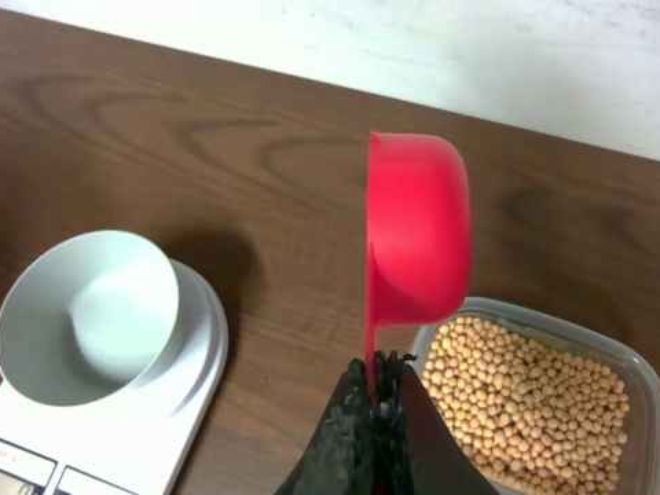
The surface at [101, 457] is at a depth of 12.9 inches.
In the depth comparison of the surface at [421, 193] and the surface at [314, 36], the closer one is the surface at [421, 193].
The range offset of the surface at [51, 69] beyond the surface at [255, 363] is 6.2 inches.
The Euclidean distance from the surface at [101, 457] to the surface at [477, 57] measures 17.4 inches.
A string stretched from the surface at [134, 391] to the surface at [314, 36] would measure 13.9 inches.
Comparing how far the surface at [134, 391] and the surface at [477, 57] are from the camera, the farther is the surface at [477, 57].
